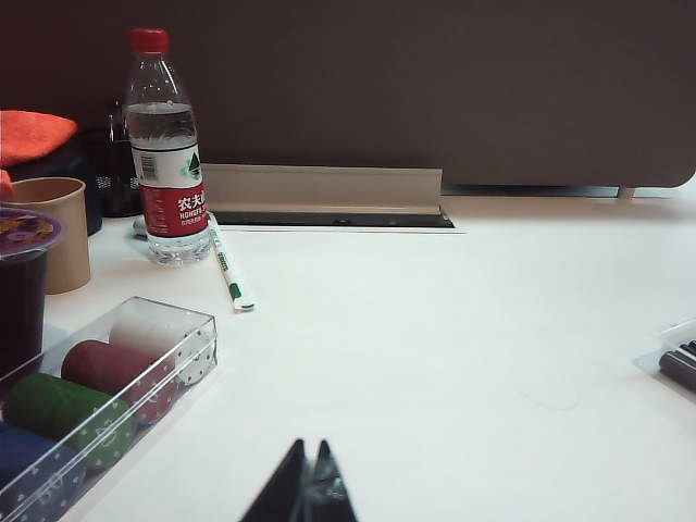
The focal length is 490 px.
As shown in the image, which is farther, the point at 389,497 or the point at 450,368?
the point at 450,368

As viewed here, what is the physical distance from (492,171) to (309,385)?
0.513 meters

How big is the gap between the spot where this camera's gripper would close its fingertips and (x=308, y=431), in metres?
0.241

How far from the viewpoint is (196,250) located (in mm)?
540

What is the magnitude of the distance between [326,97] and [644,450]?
21.61 inches

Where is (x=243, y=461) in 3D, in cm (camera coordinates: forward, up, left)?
(29.9, -12.0, 6.9)

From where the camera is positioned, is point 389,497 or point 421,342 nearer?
point 389,497

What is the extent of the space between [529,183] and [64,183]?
0.623 metres

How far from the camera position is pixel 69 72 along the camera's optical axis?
639mm

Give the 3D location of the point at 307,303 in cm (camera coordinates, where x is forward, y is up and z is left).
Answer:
(47.3, -4.0, 4.8)

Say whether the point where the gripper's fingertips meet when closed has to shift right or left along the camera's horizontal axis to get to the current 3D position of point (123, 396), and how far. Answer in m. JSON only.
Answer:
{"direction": "left", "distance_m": 0.125}

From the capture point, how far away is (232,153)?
0.712m

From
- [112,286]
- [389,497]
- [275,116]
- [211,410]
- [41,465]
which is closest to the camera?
[41,465]

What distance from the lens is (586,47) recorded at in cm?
66.6

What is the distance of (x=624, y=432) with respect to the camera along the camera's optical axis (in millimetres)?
335

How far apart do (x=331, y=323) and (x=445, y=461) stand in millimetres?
171

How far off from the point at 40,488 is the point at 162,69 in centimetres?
36.7

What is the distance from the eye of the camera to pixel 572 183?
774 mm

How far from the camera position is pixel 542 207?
0.764 m

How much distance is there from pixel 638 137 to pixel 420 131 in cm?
33.1

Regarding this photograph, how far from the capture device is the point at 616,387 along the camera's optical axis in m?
0.378

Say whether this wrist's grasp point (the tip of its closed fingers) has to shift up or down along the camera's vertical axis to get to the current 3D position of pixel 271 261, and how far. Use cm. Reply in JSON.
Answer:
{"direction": "up", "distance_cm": 3.9}

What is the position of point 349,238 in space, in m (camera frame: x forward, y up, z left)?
(0.623, 0.030, 0.010)

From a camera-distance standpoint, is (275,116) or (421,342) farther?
(275,116)

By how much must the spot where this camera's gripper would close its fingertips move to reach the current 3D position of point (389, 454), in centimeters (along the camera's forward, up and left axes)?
(21.5, -8.2, -3.0)

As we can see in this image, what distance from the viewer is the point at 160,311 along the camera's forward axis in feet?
1.204

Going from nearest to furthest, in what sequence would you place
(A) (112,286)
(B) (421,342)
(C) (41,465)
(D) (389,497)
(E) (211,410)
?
(C) (41,465) < (D) (389,497) < (E) (211,410) < (B) (421,342) < (A) (112,286)
